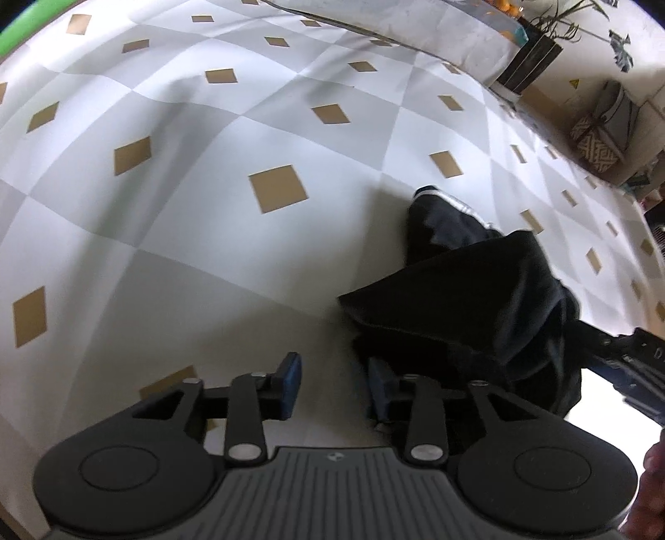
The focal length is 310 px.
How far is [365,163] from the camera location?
0.33 m

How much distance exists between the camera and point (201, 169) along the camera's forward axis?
24.4 cm

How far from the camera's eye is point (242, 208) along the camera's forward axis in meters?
0.23

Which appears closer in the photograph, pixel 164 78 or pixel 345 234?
pixel 345 234

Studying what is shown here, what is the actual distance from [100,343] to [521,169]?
0.65 meters

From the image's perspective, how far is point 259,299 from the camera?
0.21 meters

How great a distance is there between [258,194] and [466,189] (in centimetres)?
27.9

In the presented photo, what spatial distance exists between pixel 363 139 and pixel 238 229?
0.22 m

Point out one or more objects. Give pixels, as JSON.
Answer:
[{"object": "bunched black cloth garment", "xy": [478, 299]}]

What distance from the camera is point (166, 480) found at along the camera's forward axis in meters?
0.05

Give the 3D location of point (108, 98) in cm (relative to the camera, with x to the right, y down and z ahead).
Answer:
(-28.0, -23.3, 25.1)

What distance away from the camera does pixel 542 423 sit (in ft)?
0.20

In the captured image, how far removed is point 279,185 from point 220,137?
89 millimetres

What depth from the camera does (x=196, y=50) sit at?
0.33m

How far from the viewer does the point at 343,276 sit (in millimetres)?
237

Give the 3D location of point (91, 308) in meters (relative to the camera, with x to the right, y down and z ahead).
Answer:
(-0.183, 0.016, 0.179)

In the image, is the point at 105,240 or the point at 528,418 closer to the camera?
the point at 528,418

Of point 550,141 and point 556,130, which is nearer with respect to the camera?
point 550,141
